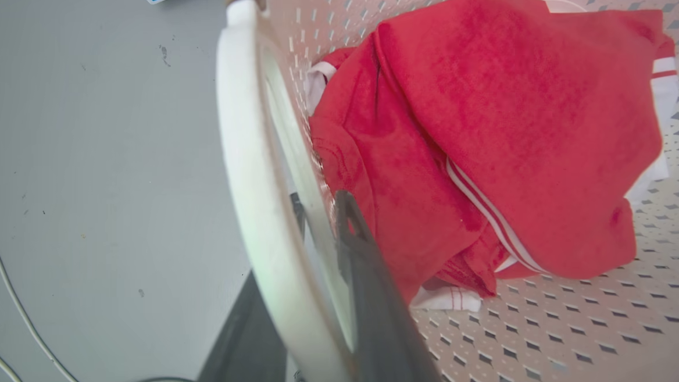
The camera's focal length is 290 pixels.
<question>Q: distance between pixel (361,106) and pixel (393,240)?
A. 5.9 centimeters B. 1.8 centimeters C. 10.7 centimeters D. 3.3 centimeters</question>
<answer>C.</answer>
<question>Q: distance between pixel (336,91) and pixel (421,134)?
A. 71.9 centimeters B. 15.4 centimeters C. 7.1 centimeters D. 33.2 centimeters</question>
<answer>C.</answer>
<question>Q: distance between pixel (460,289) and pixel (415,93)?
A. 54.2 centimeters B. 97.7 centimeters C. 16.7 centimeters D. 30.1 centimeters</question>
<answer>C.</answer>
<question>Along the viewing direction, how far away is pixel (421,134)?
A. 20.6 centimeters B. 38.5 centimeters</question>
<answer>A.</answer>
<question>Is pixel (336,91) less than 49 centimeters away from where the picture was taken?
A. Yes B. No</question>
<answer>A.</answer>
